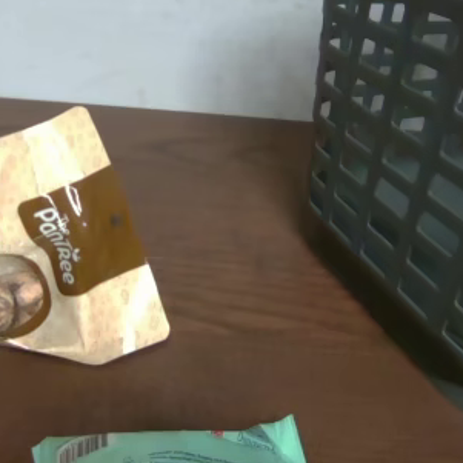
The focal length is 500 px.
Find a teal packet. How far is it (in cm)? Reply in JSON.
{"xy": [245, 460], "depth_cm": 20.1}
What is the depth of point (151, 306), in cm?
28.7
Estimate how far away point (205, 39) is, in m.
0.556
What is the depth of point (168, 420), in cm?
26.1
